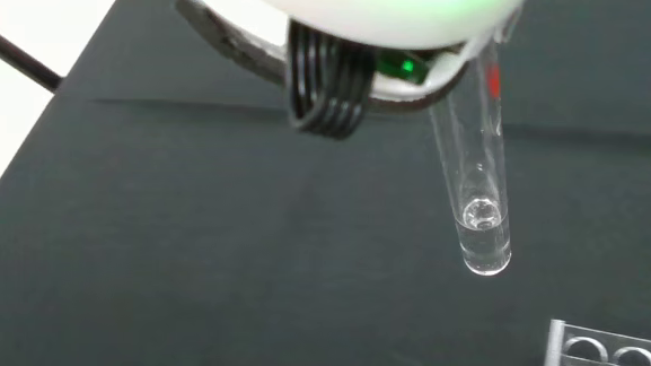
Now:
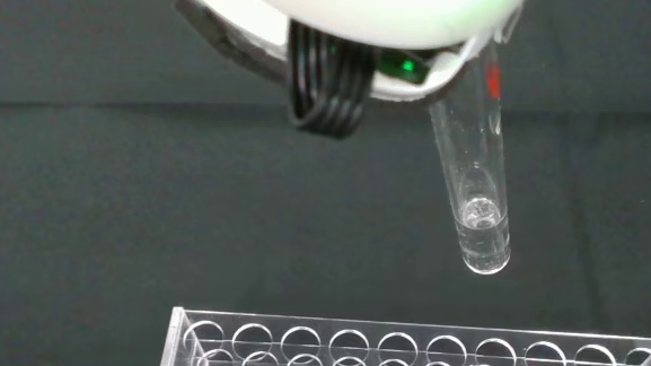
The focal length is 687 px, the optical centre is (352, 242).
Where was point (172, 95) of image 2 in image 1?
[509, 117]
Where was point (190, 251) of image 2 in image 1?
[531, 268]
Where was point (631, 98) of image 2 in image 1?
out of view
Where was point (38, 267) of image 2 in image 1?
[391, 267]
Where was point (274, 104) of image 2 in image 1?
[614, 130]
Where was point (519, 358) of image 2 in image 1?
out of view
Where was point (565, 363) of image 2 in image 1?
out of view
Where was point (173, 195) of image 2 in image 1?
[513, 213]
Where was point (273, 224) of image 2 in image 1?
[617, 250]
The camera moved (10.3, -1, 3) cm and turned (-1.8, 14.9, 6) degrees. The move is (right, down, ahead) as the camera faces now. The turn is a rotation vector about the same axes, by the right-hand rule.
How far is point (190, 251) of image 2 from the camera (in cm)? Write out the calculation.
Match in image 1: (531, 268)
Lens distortion: small
With the camera's turn undone = (531, 268) rotated by (1.8, -14.9, -6) degrees = (349, 237)
Parallax in x = 349 - 190 = 159 px
Pixels from centre = 349 - 352 = -3 px
Depth = (focal length * move right - pixels from centre * move ahead) / parallax = (687 * 10.3 - (-3) * 3) / 159 = (7076.1 - (-9)) / 159 = 7085.1 / 159 = 44.6 cm
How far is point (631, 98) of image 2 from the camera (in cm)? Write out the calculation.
Match in image 1: out of view, so can't triangulate
Depth ~ 51.8 cm
